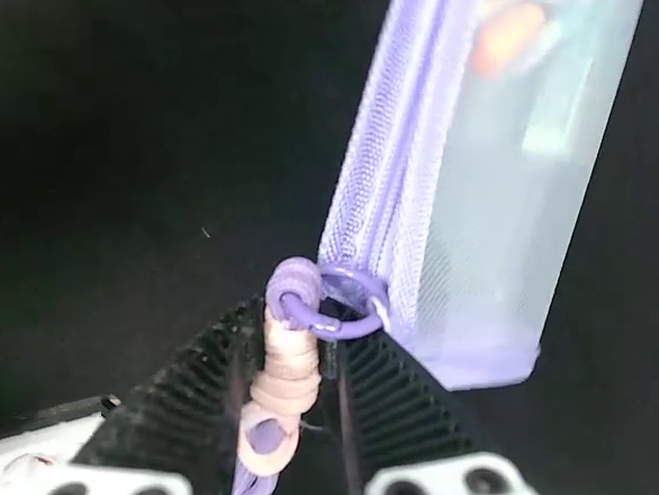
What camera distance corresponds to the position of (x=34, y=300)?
21.5cm

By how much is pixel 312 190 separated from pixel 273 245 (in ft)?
0.097

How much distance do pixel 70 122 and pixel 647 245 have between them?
0.877ft

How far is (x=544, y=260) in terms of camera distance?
0.245m

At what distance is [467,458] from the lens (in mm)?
82

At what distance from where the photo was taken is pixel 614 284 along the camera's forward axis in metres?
0.254

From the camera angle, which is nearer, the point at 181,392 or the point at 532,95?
the point at 181,392

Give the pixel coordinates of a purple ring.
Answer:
(348,306)

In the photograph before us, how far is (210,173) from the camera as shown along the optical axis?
0.215 metres

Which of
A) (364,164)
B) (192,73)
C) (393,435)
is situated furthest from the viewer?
(192,73)

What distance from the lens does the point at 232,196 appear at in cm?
21.8

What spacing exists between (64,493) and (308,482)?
19.7 centimetres

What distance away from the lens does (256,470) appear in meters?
0.131

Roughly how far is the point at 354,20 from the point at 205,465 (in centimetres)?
18.4

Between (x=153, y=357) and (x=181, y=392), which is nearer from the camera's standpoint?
(x=181, y=392)

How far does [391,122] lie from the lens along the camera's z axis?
0.407ft

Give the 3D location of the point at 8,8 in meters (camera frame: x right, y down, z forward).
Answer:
(-0.122, -0.091, 0.192)

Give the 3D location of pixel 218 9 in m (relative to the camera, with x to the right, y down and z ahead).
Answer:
(-0.044, -0.094, 0.203)
